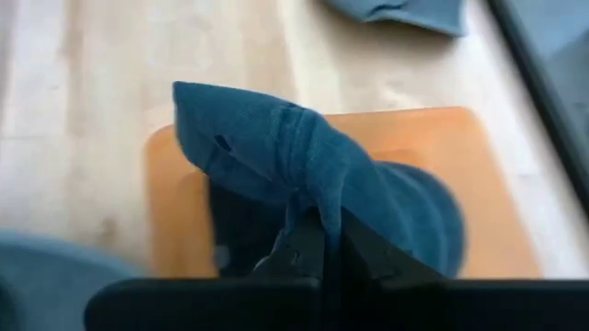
How far is pixel x=502, y=195 to pixel x=556, y=95?
a: 82 mm
b: 160 mm
b
I'd like the distance from the camera to pixel x=502, y=195.
a: 308 mm
b: 697 mm
c: 463 mm
a
How long would a straight line from pixel x=307, y=101 to pixel x=208, y=235 be?
a: 155 mm
b: 73 mm
a
From this vantage point, how far off is pixel x=208, y=235?
a: 228 mm
b: 825 mm
c: 433 mm
d: 1571 mm
a
Which would the camera see as farther away: pixel x=307, y=101 or pixel x=556, y=95?
a: pixel x=307, y=101
b: pixel x=556, y=95
b
please estimate depth for pixel x=460, y=30
a: 199 mm
b: 655 mm
c: 110 mm
d: 361 mm
d
I'm wondering how far pixel x=479, y=30 is from pixel x=460, y=30.
a: 24 mm
b: 51 mm
b
